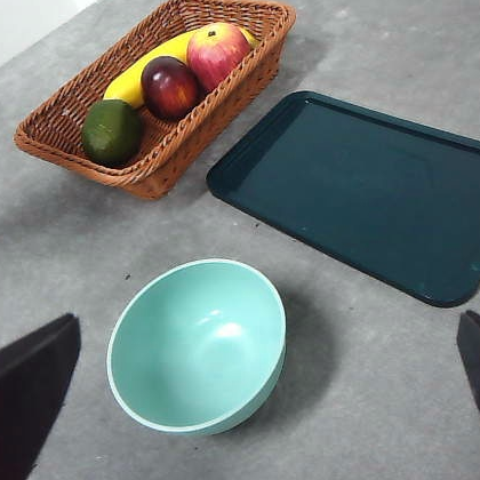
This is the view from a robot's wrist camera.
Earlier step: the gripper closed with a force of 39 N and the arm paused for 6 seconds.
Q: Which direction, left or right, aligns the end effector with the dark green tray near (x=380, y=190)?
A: Right.
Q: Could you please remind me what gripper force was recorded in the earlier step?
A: The recorded gripper force was 39 N.
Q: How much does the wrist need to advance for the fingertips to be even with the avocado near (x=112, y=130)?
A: 39.8cm.
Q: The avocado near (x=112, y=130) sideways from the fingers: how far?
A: Left: 15.4cm.
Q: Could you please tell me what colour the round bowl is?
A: The bowl is a light mint green.
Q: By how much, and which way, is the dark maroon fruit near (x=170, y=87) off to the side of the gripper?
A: Left: 10.0cm.
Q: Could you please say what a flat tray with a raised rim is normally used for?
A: Carrying or serving food and drinks
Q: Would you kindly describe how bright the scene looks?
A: Fairly bright, with soft shadows
